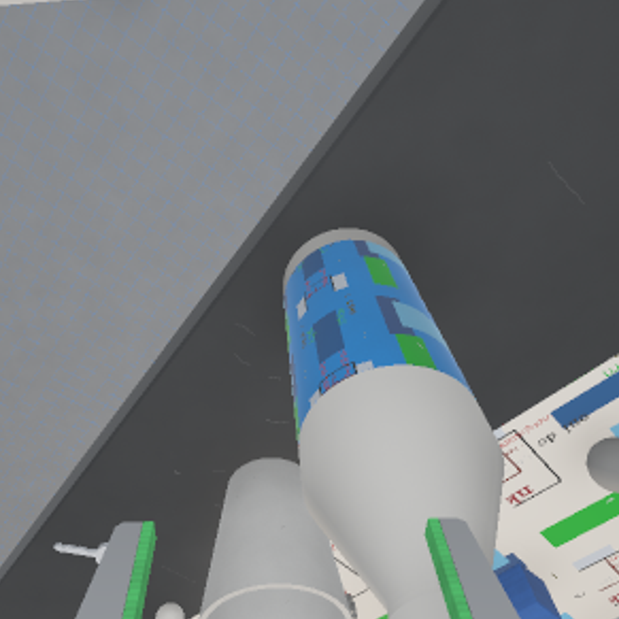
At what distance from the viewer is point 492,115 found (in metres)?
0.264

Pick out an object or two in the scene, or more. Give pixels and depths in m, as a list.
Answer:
- cube (530, 598): 0.394 m
- cup (264, 558): 0.275 m
- ball (617, 464): 0.339 m
- bottle (388, 447): 0.156 m

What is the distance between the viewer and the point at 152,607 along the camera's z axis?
0.413 meters

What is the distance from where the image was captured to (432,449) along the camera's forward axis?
0.155m

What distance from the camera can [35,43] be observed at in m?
0.887

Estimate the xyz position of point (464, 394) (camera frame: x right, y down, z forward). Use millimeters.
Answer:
(47, 27, 178)

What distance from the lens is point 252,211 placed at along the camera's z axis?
104.7 centimetres

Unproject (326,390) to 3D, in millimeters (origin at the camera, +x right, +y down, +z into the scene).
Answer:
(5, 26, 183)

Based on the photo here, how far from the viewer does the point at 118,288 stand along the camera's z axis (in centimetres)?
109.5

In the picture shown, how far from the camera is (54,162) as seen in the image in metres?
0.973

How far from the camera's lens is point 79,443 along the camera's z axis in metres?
1.269
